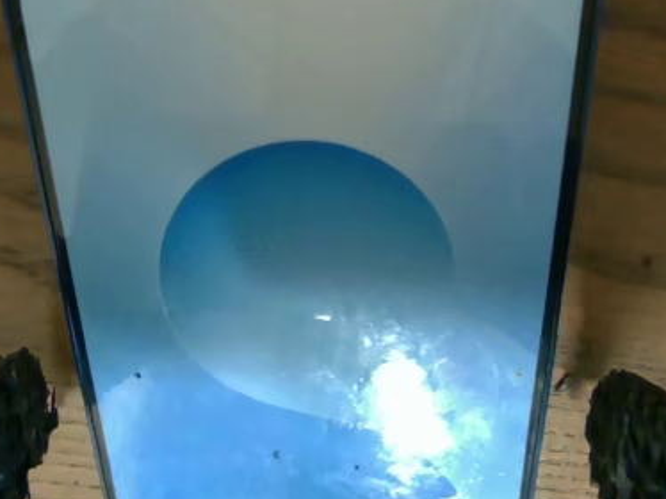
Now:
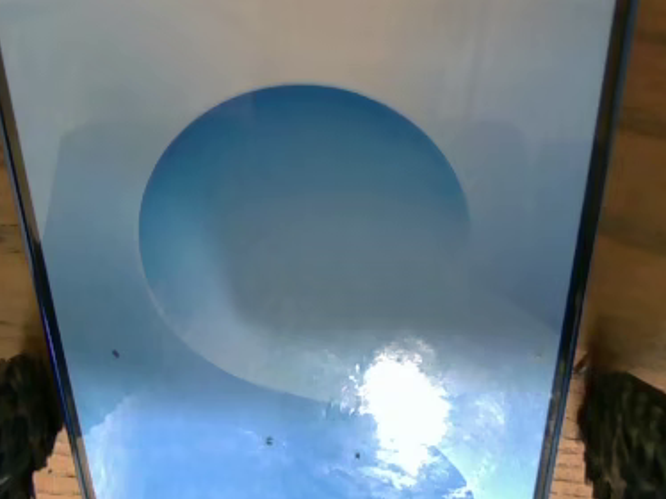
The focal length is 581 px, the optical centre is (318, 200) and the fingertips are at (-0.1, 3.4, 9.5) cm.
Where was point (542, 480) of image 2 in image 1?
[525, 490]
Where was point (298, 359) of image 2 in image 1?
[300, 379]
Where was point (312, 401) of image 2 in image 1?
[314, 418]
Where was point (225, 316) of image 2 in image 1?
[235, 340]
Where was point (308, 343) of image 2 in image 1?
[309, 364]
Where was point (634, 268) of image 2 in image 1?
[608, 294]
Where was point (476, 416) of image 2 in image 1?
[463, 430]
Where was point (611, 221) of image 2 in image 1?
[585, 254]
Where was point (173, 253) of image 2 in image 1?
[190, 283]
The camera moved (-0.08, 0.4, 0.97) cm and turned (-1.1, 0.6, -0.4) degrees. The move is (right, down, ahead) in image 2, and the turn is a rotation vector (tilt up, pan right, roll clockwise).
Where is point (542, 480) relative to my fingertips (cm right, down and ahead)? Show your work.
Same point in image 1: (525, 490)
Lens distortion: small
Corrected for the turn = (525, 490) rotated by (1.1, -0.6, 0.4) degrees = (514, 477)
Parallax in x = 514 − 542 = -28 px
Pixels from centre = 514 − 318 = 196 px
Depth = (focal length × move right − pixels from centre × move ahead) ÷ parallax = (581 × (-0.08) − 196 × 0.97) ÷ (-28) = (-46.48 − 190.12) ÷ (-28) = -236.6 ÷ (-28) = 8.4 cm
Right of the camera = (x − centre x) × depth ÷ focal length = (542 − 318) × 8.4 ÷ 581 = 3.2 cm
Down from the camera = (y − centre y) × depth ÷ focal length = (480 − 200) × 8.4 ÷ 581 = 4.0 cm
From the fingertips = (right, down, depth) − fingertips = (3.2, 4.0, 8.4) − (-0.1, 3.4, 9.5) = (3.3, 0.6, -1.1) cm
Between the fingers? maybe
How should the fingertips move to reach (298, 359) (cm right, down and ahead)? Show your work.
Same point in image 1: (300, 379)
Lens distortion: small
Corrected for the turn = (300, 379) rotated by (1.1, -0.6, 0.4) degrees = (293, 367)
Parallax in y = 367 − 359 = 8 px, too small to triangulate
Depth ≈ 8.2 cm
Right of the camera = (x − centre x) × depth ÷ focal length = (298 − 318) × 8.2 ÷ 581 = -0.3 cm
Down from the camera = (y − centre y) × depth ÷ focal length = (359 − 200) × 8.2 ÷ 581 = 2.2 cm
From the fingertips = (right, down, depth) − fingertips = (-0.3, 2.2, 8.2) − (-0.1, 3.4, 9.5) = (-0.2, -1.2, -1.3) cm
Between the fingers? maybe
